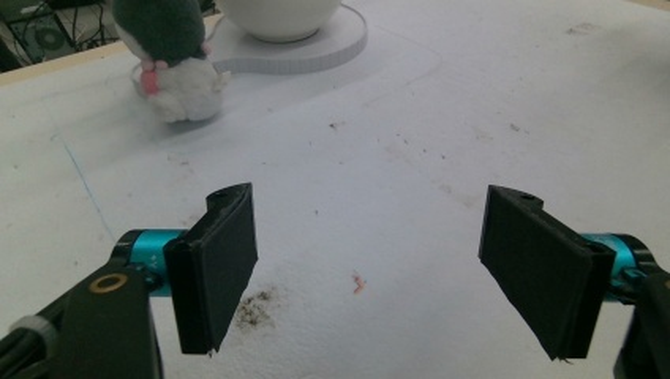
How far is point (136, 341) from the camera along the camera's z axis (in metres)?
0.050

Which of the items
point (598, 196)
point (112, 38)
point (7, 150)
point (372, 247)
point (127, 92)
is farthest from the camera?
point (112, 38)

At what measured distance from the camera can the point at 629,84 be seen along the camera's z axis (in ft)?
1.043

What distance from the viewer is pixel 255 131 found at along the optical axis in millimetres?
270

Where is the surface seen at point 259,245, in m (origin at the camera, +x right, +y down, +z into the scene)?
(-0.044, 0.032, 0.199)

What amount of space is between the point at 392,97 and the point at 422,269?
0.170 m

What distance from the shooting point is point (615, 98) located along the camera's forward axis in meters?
0.302

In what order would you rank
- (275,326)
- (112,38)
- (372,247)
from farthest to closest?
(112,38) → (372,247) → (275,326)

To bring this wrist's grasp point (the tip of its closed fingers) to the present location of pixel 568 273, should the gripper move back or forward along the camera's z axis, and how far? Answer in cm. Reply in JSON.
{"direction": "back", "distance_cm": 4.3}

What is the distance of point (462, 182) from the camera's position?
9.17 inches

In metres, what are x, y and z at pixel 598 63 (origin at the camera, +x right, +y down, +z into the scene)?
(0.266, -0.127, 0.344)

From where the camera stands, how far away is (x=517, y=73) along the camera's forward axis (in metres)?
0.331

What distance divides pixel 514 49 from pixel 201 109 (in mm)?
324

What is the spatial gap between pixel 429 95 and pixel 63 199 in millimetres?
287

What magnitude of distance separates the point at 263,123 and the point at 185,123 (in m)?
0.063

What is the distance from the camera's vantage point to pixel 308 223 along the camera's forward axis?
20.9 cm

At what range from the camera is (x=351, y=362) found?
15.6 centimetres

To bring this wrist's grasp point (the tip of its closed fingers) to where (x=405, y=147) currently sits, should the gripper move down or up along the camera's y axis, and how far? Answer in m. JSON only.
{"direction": "up", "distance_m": 0.039}

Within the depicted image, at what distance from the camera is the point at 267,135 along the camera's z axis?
0.267 meters

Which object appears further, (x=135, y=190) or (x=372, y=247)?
(x=135, y=190)

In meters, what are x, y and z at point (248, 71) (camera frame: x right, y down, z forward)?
(-0.083, -0.114, 0.330)

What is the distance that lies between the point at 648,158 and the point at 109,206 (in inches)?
14.80

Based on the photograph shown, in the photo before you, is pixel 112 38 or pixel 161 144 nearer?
pixel 161 144

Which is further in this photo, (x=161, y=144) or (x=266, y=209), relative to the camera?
(x=161, y=144)

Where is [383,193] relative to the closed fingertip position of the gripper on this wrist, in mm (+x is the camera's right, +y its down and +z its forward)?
(22, -5, 112)

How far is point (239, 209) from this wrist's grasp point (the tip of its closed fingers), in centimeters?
4.2

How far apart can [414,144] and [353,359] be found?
16.0cm
